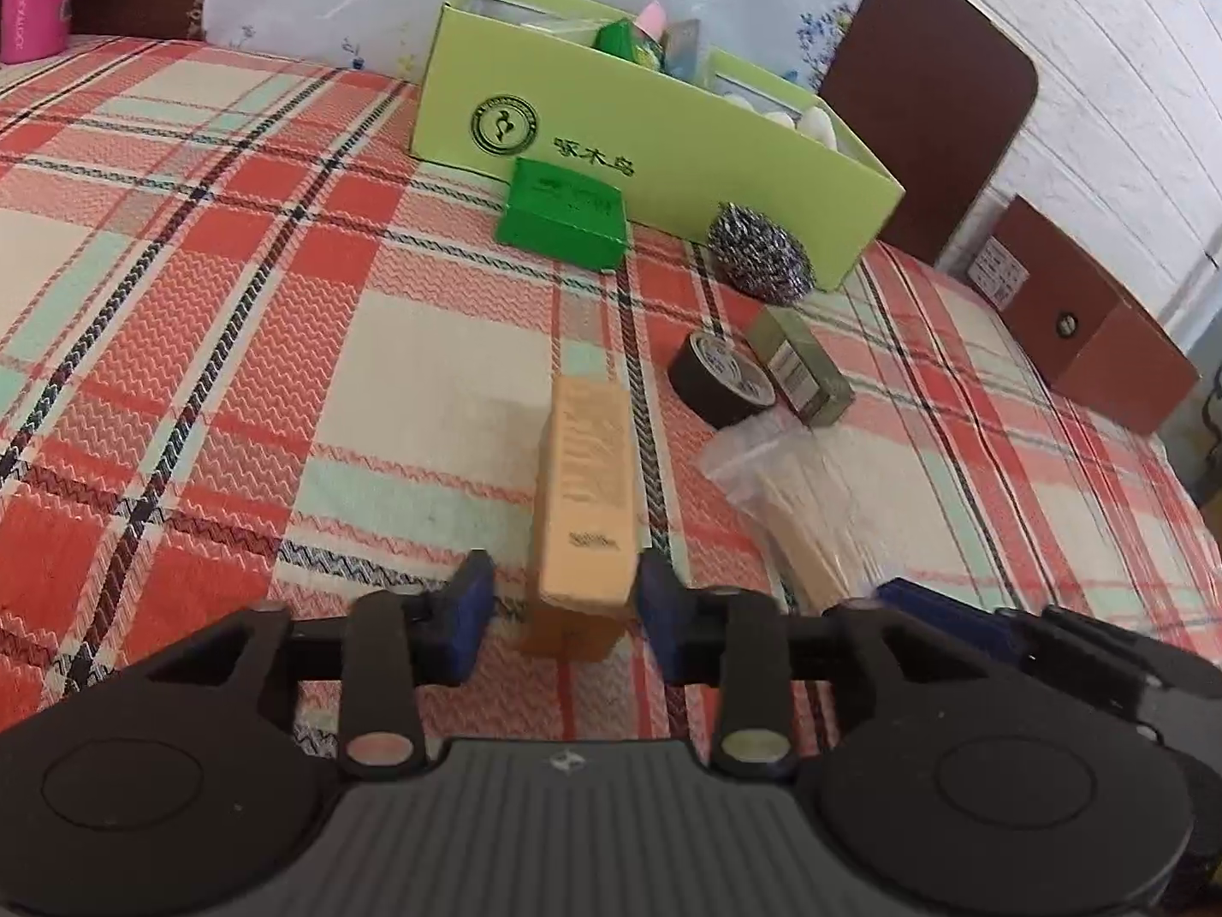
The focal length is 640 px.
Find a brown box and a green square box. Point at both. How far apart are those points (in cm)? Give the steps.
Brown box: at (582, 568), depth ≈ 13.6 cm
Green square box: at (682, 151), depth ≈ 31.4 cm
Offset across the image ≈ 18.1 cm
Depth offset = 31.4 − 13.6 = 17.8 cm
Distance = √(offset across the image² + depth offset²) = √(18.1² + 17.8²) = 25.4 cm
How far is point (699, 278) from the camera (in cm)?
33.2
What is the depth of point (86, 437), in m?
0.15
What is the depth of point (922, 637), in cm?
8.1
